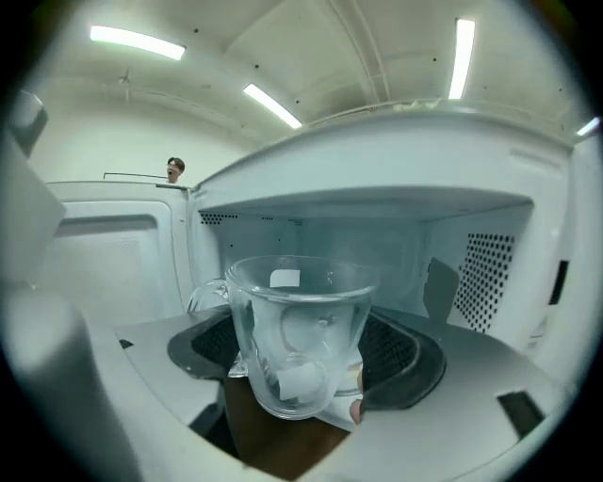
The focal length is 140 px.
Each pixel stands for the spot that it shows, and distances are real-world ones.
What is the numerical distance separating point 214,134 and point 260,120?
107.3cm

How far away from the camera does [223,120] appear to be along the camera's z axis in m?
2.229

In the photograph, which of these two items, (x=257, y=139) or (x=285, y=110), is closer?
(x=285, y=110)

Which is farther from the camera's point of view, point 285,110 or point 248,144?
point 248,144

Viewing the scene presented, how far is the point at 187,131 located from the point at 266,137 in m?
1.732

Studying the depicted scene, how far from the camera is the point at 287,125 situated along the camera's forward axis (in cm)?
291.2

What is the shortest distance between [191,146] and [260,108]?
5.141 feet

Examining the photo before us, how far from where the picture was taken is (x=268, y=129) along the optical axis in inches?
116.01

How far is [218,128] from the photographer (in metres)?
2.350

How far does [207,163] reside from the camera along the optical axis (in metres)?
2.366

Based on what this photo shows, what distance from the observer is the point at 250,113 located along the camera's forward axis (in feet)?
7.756

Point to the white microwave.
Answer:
[377,161]

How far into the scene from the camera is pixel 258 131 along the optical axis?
9.034 ft

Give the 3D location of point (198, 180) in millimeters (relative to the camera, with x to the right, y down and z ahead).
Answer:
(-1990, -1117, 2277)

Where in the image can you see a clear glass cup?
(297,330)

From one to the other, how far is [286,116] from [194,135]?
1.819m

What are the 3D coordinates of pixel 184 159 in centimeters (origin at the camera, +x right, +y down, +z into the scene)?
(-216.0, -144.8, 197.5)

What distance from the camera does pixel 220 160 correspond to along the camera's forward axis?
8.453ft
